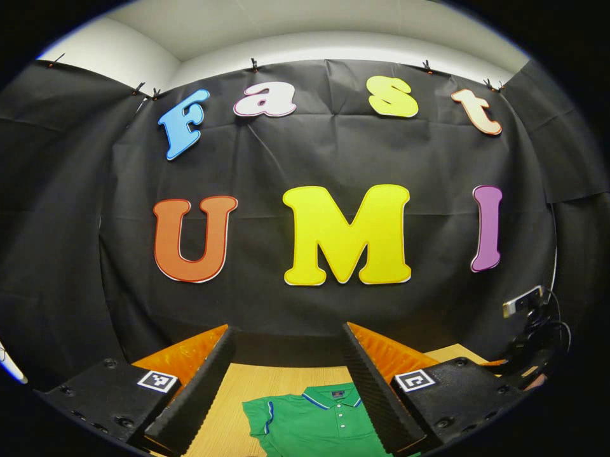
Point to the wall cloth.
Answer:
(45, 254)

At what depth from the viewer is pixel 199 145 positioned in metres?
0.533

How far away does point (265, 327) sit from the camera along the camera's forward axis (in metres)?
0.485

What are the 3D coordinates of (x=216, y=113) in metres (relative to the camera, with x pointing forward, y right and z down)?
(0.535, -0.293, -0.444)

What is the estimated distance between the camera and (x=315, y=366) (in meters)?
0.493

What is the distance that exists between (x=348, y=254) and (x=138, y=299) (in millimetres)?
702

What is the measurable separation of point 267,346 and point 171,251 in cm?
41.9

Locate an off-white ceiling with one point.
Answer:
[299, 25]

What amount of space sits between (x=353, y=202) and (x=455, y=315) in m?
0.537

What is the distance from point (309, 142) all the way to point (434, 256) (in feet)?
1.643

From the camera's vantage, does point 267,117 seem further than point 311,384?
Yes

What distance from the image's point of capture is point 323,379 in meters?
0.434

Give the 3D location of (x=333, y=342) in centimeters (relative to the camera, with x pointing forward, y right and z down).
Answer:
(48.5, 8.3, 36.3)

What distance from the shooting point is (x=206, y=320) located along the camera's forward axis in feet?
1.593

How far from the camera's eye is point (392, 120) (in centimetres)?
49.3

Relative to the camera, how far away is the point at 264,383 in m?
0.405

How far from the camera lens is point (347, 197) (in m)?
0.494
